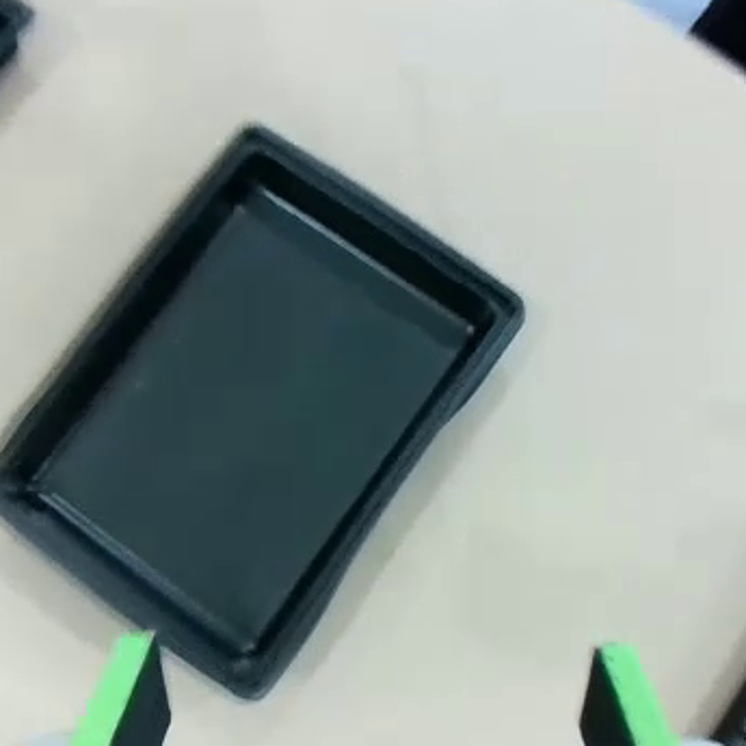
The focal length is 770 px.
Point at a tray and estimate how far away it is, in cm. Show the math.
Position in the image: (206, 463)
Edges: (112, 603), (385, 209)
Span in pixels = sqrt((385 - 112)^2 + (603 - 209)^2) = 479 px
Actual span: about 18.6 cm
Distance = focal length * actual span / span in pixels = 770 * 18.6 / 479 = 29.9 cm
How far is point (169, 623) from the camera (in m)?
0.281
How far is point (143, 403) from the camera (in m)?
0.312
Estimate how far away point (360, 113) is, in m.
0.333
